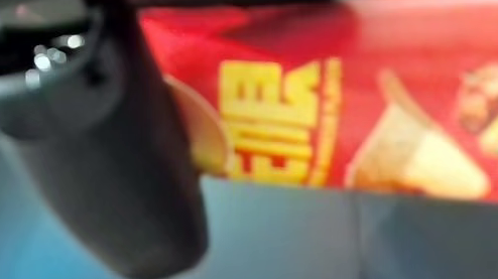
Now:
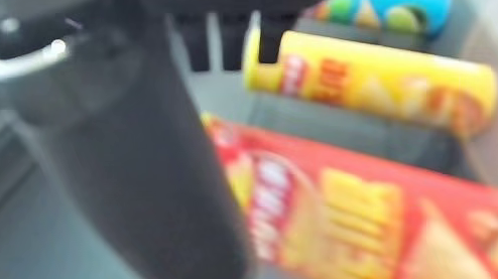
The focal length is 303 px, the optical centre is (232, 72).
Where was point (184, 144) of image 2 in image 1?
on the gripper
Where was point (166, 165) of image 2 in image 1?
on the gripper
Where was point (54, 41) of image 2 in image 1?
on the gripper
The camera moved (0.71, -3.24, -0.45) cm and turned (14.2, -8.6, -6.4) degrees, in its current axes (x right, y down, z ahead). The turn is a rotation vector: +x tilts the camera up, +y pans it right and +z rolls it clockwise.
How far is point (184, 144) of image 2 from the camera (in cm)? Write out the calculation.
Match in image 1: it moves with the camera, so can't triangulate
Depth ≈ 6.6 cm
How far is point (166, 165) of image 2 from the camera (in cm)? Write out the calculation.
Match in image 1: it moves with the camera, so can't triangulate
Depth ≈ 6.4 cm
